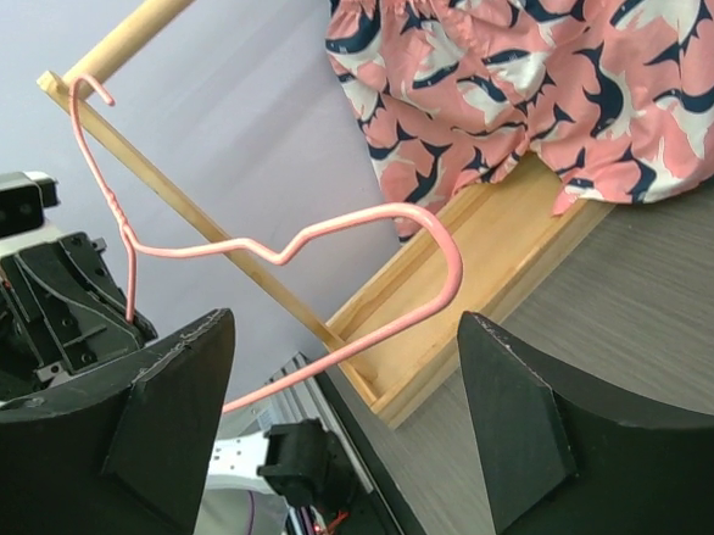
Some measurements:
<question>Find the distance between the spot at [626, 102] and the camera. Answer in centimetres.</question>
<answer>Somewhere near 62.2 centimetres.</answer>
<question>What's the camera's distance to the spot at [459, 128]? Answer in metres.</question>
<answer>It's about 0.779 metres away.</answer>
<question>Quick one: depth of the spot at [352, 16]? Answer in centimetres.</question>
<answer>The spot at [352, 16] sits about 64.6 centimetres away.</answer>
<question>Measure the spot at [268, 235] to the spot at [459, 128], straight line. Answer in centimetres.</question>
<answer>~36.3 centimetres</answer>
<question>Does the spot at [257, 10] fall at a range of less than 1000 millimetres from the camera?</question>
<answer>yes</answer>
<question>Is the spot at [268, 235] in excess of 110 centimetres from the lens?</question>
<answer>no</answer>
